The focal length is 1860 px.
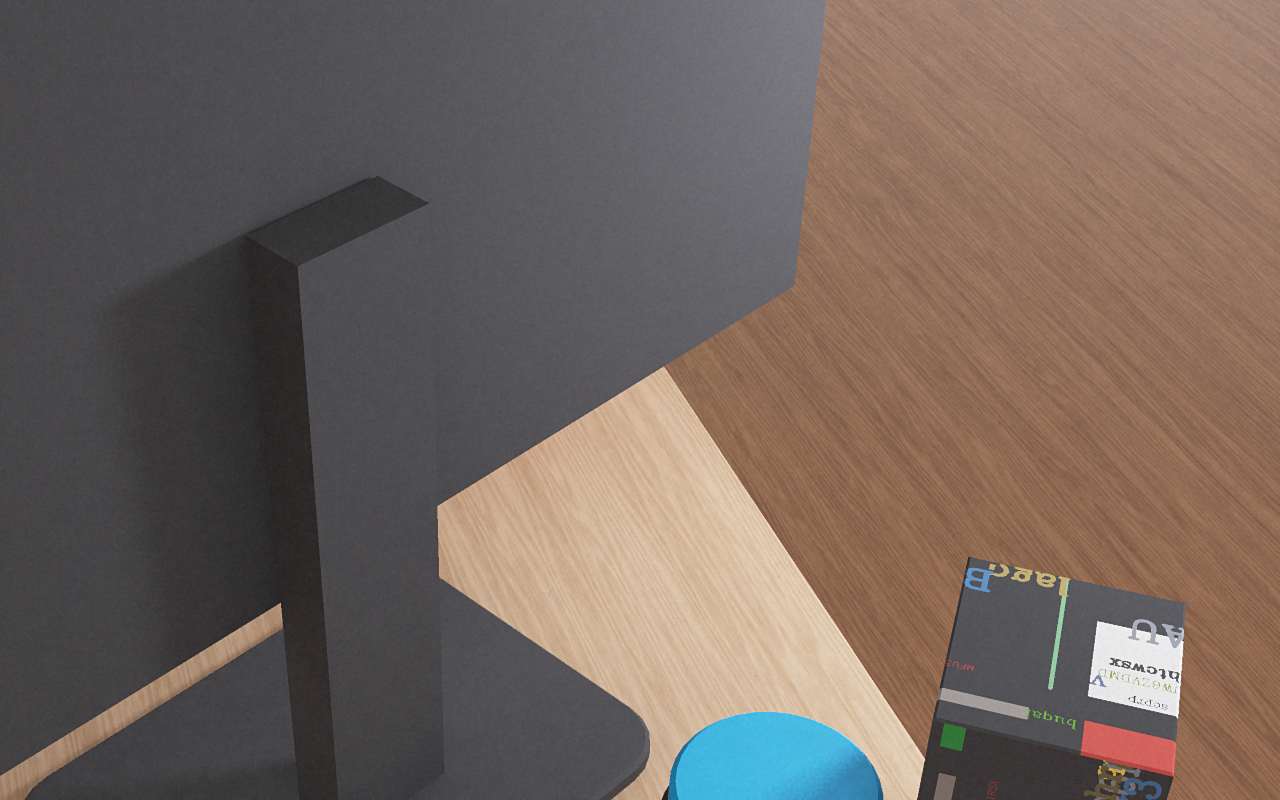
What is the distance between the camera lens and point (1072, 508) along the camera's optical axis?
231.6cm

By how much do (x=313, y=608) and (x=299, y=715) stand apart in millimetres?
66

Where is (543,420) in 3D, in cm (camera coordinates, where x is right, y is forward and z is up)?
(-3.9, 75.7, -0.8)

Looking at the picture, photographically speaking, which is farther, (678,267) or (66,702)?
(678,267)

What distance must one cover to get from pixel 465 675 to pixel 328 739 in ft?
0.395

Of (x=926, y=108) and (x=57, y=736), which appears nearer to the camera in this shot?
(x=57, y=736)

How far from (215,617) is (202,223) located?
0.156m

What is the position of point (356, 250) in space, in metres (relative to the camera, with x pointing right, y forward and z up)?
(-0.090, 0.588, 0.047)

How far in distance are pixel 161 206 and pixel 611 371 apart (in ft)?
0.868

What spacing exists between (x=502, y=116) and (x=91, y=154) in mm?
170

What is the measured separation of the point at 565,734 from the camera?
785 mm

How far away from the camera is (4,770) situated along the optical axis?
0.607m

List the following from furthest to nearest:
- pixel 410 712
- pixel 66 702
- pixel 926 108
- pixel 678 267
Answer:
pixel 926 108 → pixel 678 267 → pixel 410 712 → pixel 66 702

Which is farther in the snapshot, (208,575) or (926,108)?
(926,108)

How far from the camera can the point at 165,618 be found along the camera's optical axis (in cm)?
63.5

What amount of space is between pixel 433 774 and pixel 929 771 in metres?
0.273

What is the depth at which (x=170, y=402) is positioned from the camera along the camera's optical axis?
592mm

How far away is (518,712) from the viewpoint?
79.4 cm

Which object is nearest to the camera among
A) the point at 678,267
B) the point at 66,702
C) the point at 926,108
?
the point at 66,702

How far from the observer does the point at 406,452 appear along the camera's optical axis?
0.653m

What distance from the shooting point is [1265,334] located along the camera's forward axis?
2655mm

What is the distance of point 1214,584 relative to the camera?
7.258 feet

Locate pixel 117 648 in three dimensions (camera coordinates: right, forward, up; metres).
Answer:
(-0.175, 0.623, -0.083)
